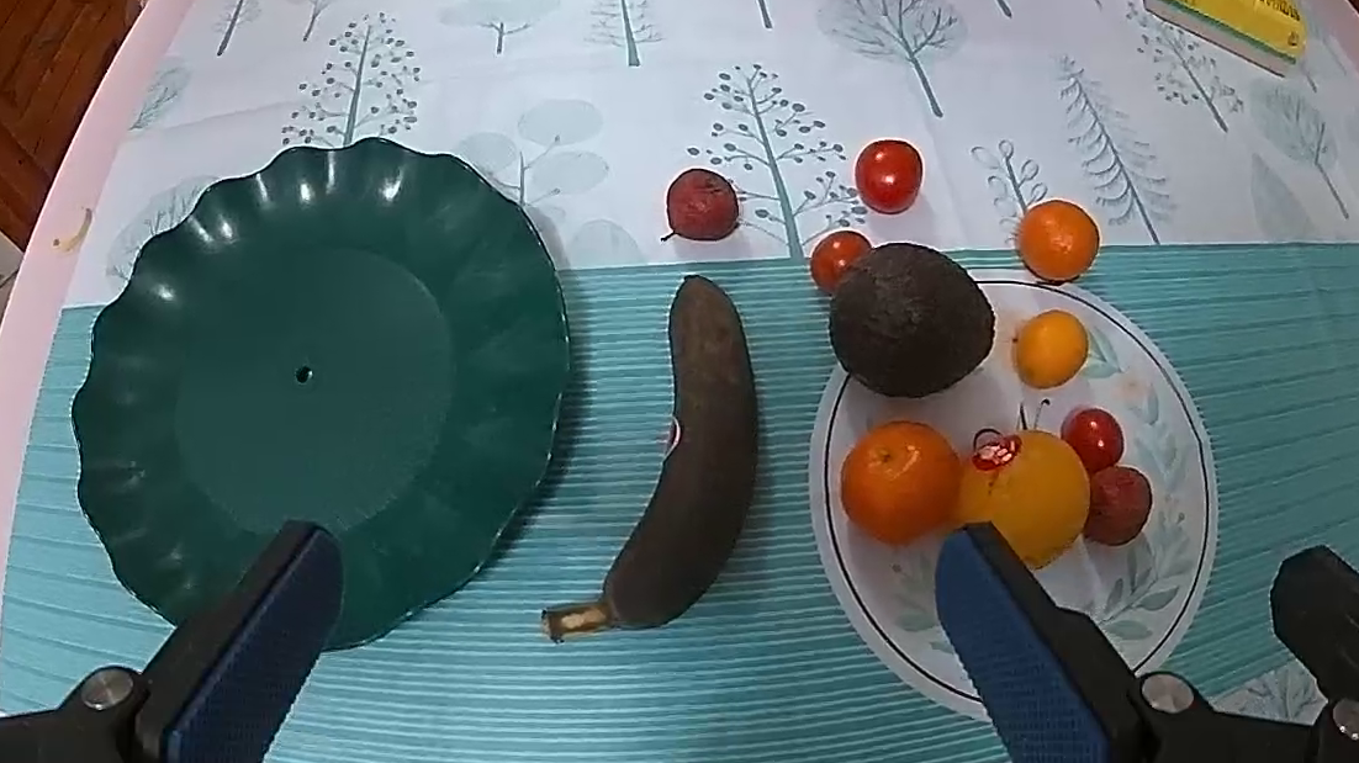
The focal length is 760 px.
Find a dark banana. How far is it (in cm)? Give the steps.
Pixel: (699, 461)
Opposite edges: (619, 629), (743, 330)
Span in the image = sqrt((743 - 619)^2 + (629 - 330)^2) = 324 px
Actual span: about 12.0 cm
Depth = focal length * actual span / span in the image = 760 * 12.0 / 324 = 28.1 cm
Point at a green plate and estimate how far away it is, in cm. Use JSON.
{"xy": [323, 399], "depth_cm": 30.2}
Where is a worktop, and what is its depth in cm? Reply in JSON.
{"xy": [514, 5], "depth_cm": 42.8}
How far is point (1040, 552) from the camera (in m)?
0.24
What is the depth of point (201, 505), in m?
0.28
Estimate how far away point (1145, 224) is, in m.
0.34
